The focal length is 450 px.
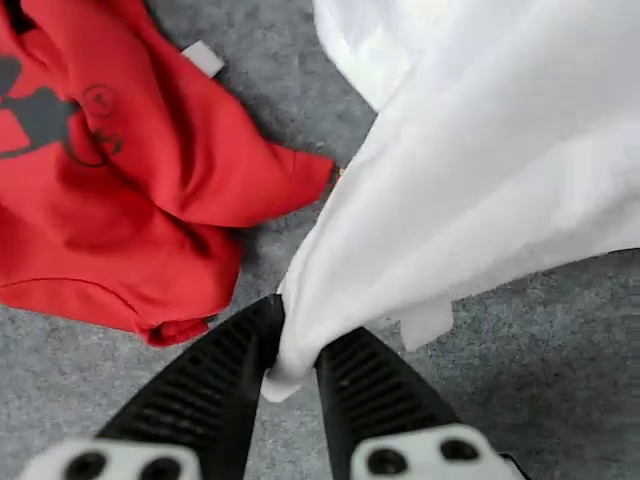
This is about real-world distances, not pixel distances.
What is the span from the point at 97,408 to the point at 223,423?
208 mm

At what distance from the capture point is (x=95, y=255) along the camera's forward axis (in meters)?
0.18

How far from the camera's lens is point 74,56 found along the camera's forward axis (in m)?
0.16

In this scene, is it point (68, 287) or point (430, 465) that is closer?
point (430, 465)

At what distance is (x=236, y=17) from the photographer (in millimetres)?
198

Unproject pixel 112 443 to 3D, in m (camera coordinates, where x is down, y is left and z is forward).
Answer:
(0.034, 0.032, 0.075)

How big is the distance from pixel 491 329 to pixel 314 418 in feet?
0.34

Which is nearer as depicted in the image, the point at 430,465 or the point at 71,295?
the point at 430,465

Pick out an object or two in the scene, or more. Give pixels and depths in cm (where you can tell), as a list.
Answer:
- white shirt (479, 170)
- crumpled red shirt (109, 170): 17.7 cm

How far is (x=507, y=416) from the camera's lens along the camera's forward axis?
22.8cm

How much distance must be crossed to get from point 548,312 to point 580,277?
0.070ft

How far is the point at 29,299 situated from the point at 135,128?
0.387 ft

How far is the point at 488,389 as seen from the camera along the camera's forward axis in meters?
0.23

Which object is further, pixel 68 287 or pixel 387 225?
pixel 68 287

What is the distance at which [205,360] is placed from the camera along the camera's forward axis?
101 millimetres

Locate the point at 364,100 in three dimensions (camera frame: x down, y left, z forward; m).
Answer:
(-0.060, -0.025, 0.202)

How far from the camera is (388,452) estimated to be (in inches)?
2.91

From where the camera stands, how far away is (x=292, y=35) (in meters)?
0.20
